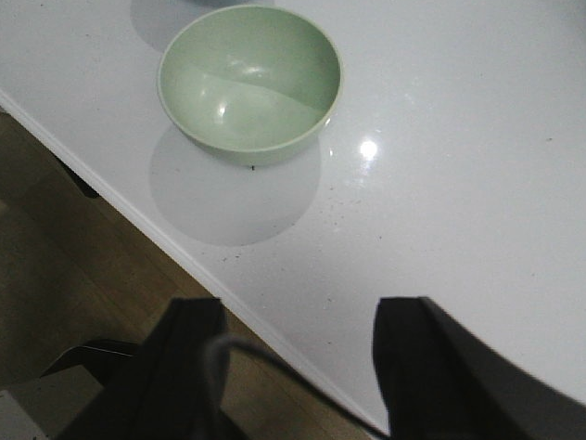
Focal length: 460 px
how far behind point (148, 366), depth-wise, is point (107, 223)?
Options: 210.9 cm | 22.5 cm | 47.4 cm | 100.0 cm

100.0 cm

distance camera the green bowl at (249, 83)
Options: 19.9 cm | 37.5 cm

37.5 cm

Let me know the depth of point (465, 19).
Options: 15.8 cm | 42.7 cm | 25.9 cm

42.7 cm

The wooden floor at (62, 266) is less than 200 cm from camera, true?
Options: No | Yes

Yes

